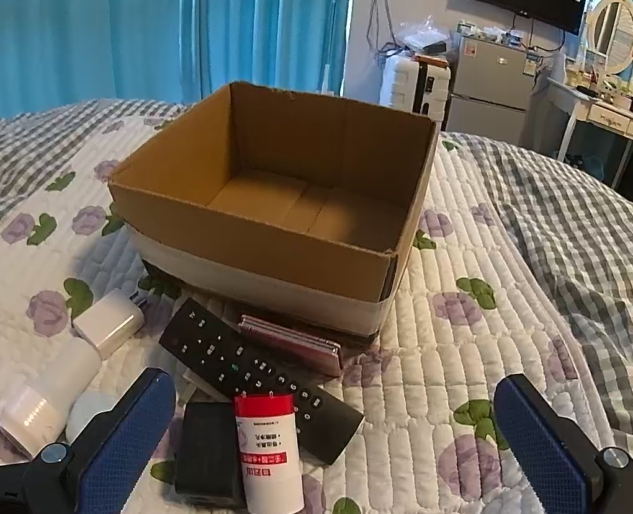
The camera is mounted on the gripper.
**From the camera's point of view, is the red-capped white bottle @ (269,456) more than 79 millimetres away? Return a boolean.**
True

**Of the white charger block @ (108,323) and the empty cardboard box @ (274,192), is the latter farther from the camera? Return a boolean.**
True

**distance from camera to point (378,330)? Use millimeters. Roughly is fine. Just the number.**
262

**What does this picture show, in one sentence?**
It shows a gripper's view of a bed with an empty cardboard box and several small household items lying in front of it.

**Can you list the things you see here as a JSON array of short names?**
["open cardboard box", "black remote control", "white bottle with red cap", "white charger block", "white cylindrical item", "small black object", "flat pinkish-red item", "floral quilted bed cover", "checked bedding", "blue curtains", "white suitcase", "grey fridge", "dressing table", "mirror", "wall-mounted screen", "two gripper fingers"]

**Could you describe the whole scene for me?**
An open, empty cardboard box sits on a bed with a floral quilted cover, with a black remote, a red-capped white bottle, a white charger block and a few other small items in front of it. Two gripper fingers with blue pads reach in from the bottom corners. Behind the bed are blue curtains, a white suitcase, a grey fridge and a dressing table with a mirror.

